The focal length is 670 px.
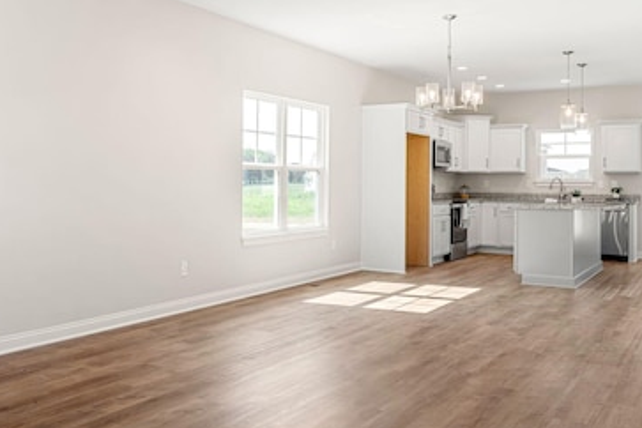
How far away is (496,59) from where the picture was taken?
341 inches

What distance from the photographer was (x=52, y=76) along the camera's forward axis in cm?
470

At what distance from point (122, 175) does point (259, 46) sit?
2369 mm

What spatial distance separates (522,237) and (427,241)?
5.63ft

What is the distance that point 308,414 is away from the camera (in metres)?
3.35

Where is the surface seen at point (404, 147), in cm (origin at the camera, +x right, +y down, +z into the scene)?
(104, -84, 865)

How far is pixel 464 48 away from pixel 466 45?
195 mm

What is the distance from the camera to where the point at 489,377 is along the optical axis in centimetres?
410

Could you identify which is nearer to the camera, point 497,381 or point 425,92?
point 497,381

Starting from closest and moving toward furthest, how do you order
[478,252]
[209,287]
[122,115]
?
[122,115]
[209,287]
[478,252]

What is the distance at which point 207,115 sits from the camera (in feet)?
20.6

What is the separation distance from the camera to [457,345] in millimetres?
4883

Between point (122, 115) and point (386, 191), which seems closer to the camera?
point (122, 115)

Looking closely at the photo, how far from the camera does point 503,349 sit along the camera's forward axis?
4.81 metres

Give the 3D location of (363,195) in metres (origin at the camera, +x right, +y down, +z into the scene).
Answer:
(0.54, -0.25, 8.92)

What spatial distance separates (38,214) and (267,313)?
217 cm

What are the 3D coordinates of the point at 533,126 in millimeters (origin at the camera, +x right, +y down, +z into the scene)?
(3521, -1469, 11601)

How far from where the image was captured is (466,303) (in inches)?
262

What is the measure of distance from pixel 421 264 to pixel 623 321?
3903 mm

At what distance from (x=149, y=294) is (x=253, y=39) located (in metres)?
2.89

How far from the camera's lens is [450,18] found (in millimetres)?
6542

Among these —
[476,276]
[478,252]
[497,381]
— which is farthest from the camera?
[478,252]
